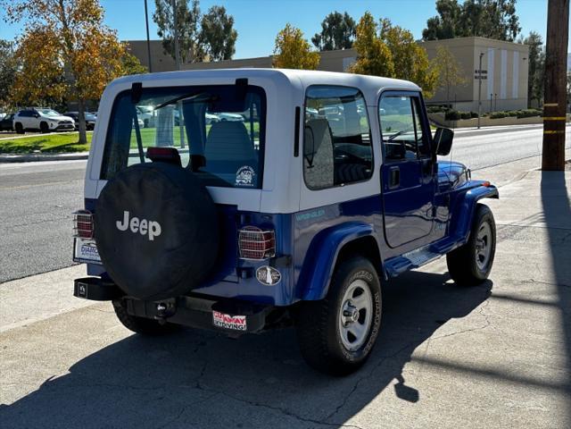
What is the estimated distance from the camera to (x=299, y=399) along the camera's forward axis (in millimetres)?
3982

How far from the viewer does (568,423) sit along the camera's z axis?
3611mm

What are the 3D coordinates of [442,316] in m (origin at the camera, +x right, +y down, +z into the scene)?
(1.35, 0.88, 5.52)

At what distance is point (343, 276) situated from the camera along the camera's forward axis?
4.10 meters

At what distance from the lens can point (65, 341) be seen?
16.6ft

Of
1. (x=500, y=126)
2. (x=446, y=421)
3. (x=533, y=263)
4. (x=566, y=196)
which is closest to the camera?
(x=446, y=421)

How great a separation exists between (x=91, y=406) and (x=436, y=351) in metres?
2.44

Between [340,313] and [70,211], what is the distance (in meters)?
8.24

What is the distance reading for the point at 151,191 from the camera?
3740 millimetres

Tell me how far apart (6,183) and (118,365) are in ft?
40.4

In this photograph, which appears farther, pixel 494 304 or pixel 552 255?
pixel 552 255

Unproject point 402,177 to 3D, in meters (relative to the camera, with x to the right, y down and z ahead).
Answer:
(0.92, -0.29, 5.05)

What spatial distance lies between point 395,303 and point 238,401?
94.0 inches

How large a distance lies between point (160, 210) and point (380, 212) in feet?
5.71

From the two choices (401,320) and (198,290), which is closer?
(198,290)

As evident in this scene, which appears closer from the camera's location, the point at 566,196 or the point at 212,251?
the point at 212,251

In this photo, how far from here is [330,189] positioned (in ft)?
13.7

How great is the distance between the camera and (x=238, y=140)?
4.02 meters

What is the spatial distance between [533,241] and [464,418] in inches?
205

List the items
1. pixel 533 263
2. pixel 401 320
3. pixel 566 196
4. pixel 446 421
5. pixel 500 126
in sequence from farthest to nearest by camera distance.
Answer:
pixel 500 126, pixel 566 196, pixel 533 263, pixel 401 320, pixel 446 421

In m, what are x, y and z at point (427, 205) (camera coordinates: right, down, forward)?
(1.21, -0.08, 5.46)

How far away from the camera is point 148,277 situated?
12.5ft

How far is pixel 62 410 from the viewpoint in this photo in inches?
153
